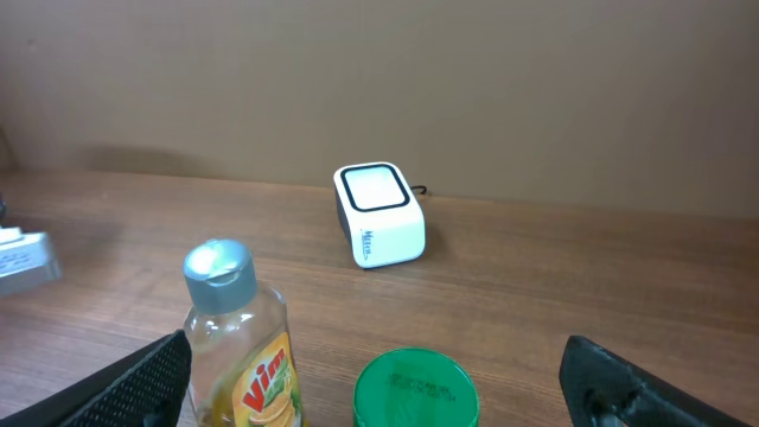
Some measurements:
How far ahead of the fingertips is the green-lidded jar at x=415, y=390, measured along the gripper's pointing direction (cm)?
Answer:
7 centimeters
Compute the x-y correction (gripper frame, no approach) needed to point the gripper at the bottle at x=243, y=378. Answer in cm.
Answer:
left: 7 centimeters, down: 8 centimeters
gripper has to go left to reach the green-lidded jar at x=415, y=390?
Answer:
no
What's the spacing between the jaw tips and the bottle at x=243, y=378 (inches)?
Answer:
5 inches
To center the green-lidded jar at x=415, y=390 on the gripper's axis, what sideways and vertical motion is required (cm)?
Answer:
right: 2 centimeters, down: 10 centimeters
